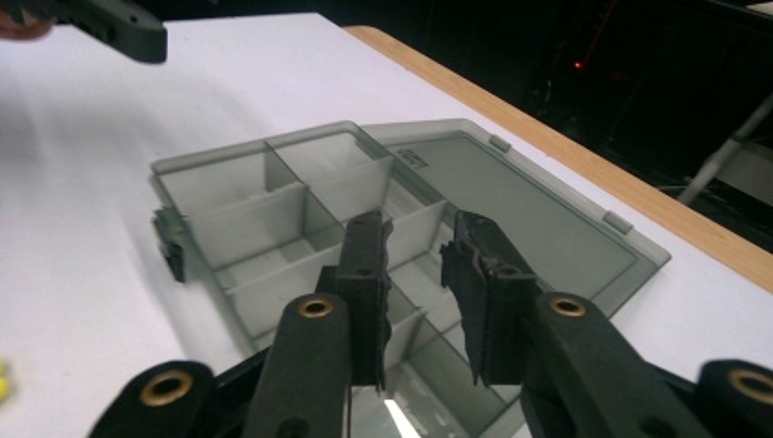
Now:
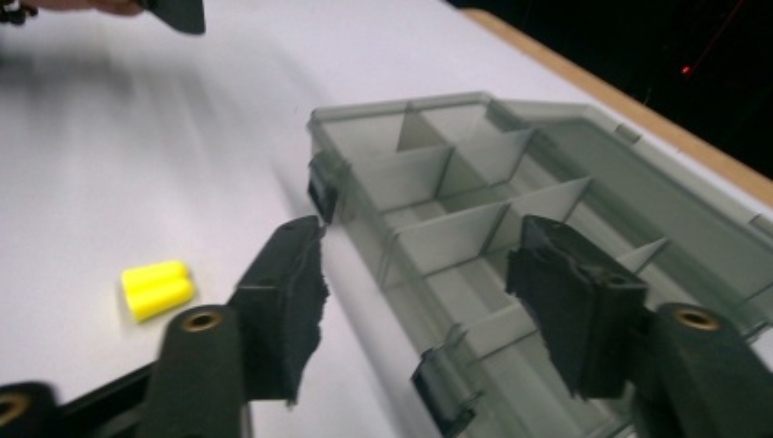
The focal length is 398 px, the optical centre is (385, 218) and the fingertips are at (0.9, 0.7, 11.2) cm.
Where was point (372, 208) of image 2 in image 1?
[207, 266]
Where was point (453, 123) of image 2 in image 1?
[317, 156]
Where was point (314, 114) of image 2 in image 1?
[154, 166]
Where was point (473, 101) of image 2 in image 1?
[338, 131]
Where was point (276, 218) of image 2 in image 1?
[124, 281]
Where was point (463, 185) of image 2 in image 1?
[322, 222]
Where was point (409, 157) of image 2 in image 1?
[261, 202]
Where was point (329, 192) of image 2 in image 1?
[172, 250]
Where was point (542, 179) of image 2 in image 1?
[411, 202]
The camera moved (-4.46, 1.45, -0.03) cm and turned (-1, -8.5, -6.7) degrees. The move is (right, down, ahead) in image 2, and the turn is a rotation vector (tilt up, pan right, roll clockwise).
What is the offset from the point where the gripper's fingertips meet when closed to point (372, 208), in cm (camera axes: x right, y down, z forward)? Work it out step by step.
In image 1: (207, 266)
Lens distortion: small
Without the rotation = (207, 266) rotated by (1, 8.5, 6.7) degrees = (270, 240)
Parallax in x = 270 - 372 = -102 px
Pixels from centre = 270 - 385 = -115 px
Depth = (focal length × move right - pixels from centre × move ahead) / parallax = (398 × (-4.46) - (-115) × (-0.03)) / (-102) = (-1775.08 - 3.45) / (-102) = -1778.53 / (-102) = 17.4 cm
Right of the camera = (x - centre x) × depth / focal length = (372 - 385) × 17.4 / 398 = -0.6 cm
Down from the camera = (y - centre y) × depth / focal length = (208 - 218) × 17.4 / 398 = -0.4 cm
Offset = (right, down, depth) - fingertips = (-0.6, -0.4, 17.4) - (0.9, 0.7, 11.2) = (-1.5, -1.1, 6.2) cm
Between the fingers? no
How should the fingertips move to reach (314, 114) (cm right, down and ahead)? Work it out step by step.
In image 1: (154, 166)
Lens distortion: small
Without the rotation = (154, 166) rotated by (1, 8.5, 6.7) degrees = (234, 141)
Parallax in x = 234 - 314 = -80 px
Pixels from centre = 234 - 385 = -151 px
Depth = (focal length × move right - pixels from centre × move ahead) / parallax = (398 × (-4.46) - (-151) × (-0.03)) / (-80) = (-1775.08 - 4.53) / (-80) = -1779.61 / (-80) = 22.2 cm
Right of the camera = (x - centre x) × depth / focal length = (314 - 385) × 22.2 / 398 = -4.0 cm
Down from the camera = (y - centre y) × depth / focal length = (114 - 218) × 22.2 / 398 = -5.8 cm
Offset = (right, down, depth) - fingertips = (-4.0, -5.8, 22.2) - (0.9, 0.7, 11.2) = (-4.9, -6.5, 11.0) cm
Between the fingers? no
